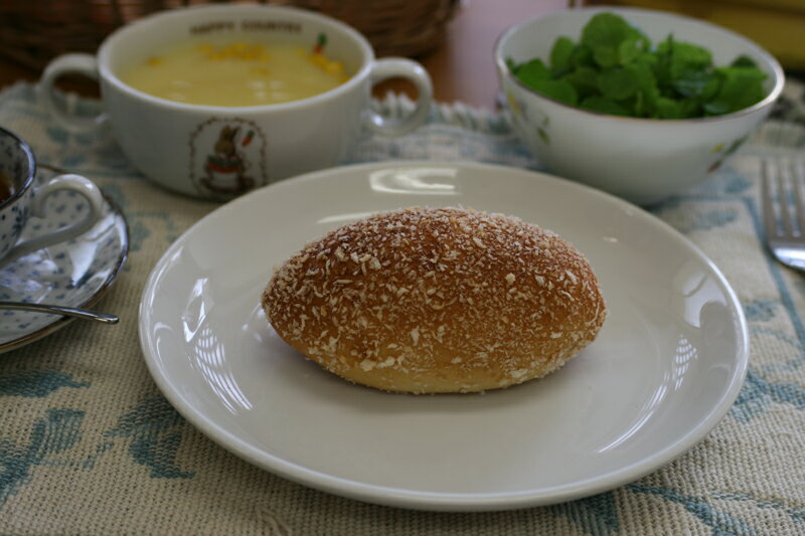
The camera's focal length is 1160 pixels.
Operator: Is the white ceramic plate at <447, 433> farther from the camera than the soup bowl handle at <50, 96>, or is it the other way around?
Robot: It's the soup bowl handle.
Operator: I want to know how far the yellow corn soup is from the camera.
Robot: Its depth is about 56.3 cm.
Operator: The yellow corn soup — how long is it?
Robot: Roughly 10.9 cm.
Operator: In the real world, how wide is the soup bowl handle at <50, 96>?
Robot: Best guess: 2.9 cm.
